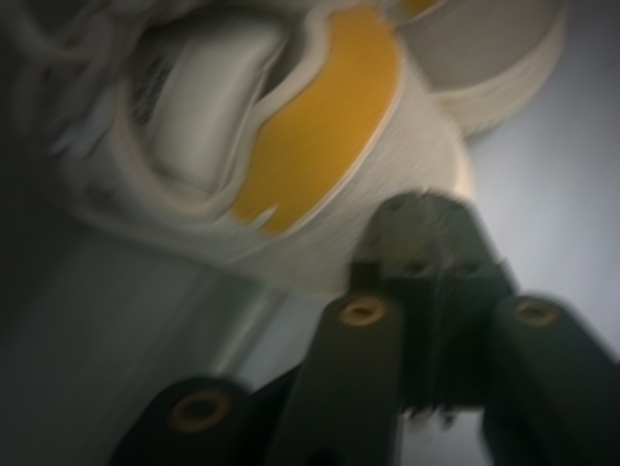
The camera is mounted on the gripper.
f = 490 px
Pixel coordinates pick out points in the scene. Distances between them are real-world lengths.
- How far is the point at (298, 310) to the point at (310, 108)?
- 9.3 cm.
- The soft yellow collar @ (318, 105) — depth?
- 7.6 cm.
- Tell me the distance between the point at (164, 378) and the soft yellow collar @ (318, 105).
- 11.5 cm.
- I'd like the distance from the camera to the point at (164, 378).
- 16.0 cm.
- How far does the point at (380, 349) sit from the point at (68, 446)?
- 13.9 cm.
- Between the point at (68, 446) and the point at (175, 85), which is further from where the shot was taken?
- The point at (68, 446).
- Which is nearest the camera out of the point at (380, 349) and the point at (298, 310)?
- The point at (380, 349).
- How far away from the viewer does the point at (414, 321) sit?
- 7.5 cm.
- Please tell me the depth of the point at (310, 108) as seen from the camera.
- 7.6 cm.
